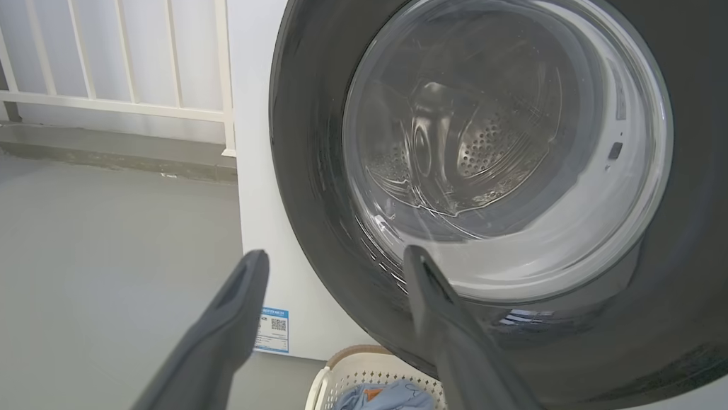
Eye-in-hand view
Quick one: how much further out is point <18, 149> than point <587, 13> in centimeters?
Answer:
80 cm
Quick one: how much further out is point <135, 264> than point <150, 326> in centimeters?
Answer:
14 cm
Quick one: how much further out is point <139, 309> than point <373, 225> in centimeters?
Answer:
20 cm
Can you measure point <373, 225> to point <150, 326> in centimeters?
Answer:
49 cm
